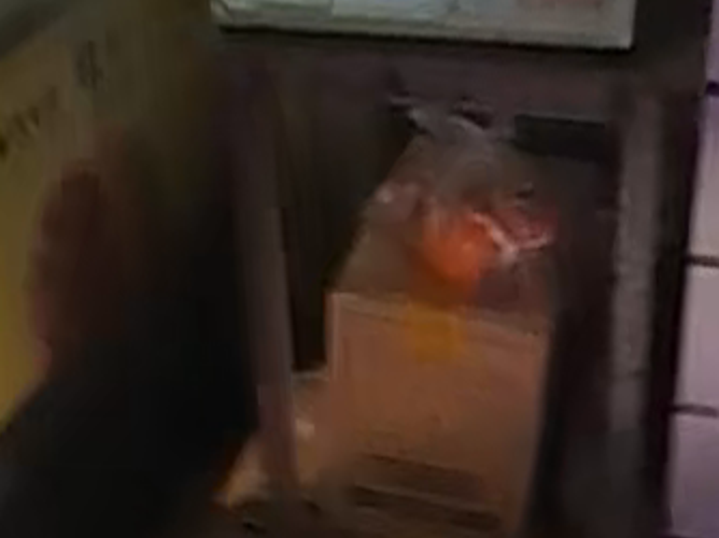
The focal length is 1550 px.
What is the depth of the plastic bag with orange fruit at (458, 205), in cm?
139.9
